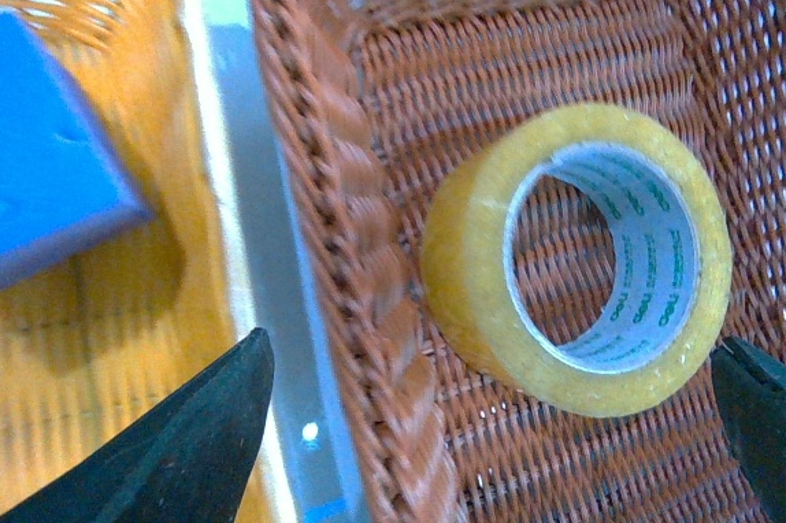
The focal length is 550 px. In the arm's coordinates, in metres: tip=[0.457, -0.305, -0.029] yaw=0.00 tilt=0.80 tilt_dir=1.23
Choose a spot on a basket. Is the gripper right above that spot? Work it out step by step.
Basket: pixel (341, 107)
Going straight down, the gripper lands at: (387, 353)
Offset right in the image: about -0.015 m
Offset up in the image: about 0.086 m
Image right, in the arm's axes = (cos(yaw), sin(yaw)) = (cos(0.00), sin(0.00)) = (1.000, 0.000)
Image up, in the arm's axes = (-sin(yaw), cos(yaw)) = (0.000, 1.000)
Move = offset right * image right + offset up * image up = -0.015 * (1.000, 0.000) + 0.086 * (0.000, 1.000) = (-0.015, 0.086) m
Goal = tip + move = (0.457, -0.305) + (-0.015, 0.086) = (0.442, -0.219) m
Distance to move = sqrt((-0.015)^2 + 0.086^2) = 0.087 m
Lined up (within 0.02 m)? 0.087 >= 0.02, so no
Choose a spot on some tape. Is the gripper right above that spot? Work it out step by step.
Tape: pixel (474, 266)
Going straight down, the gripper lands at: (387, 353)
Offset right in the image: about 0.028 m
Offset up in the image: about 0.029 m
Image right, in the arm's axes = (cos(yaw), sin(yaw)) = (cos(0.00), sin(0.00)) = (1.000, 0.000)
Image up, in the arm's axes = (-sin(yaw), cos(yaw)) = (0.000, 1.000)
Move = offset right * image right + offset up * image up = 0.028 * (1.000, 0.000) + 0.029 * (0.000, 1.000) = (0.028, 0.029) m
Goal = tip + move = (0.457, -0.305) + (0.028, 0.029) = (0.485, -0.276) m
Distance to move = sqrt(0.028^2 + 0.029^2) = 0.040 m
Lined up (within 0.02 m)? 0.040 >= 0.02, so no
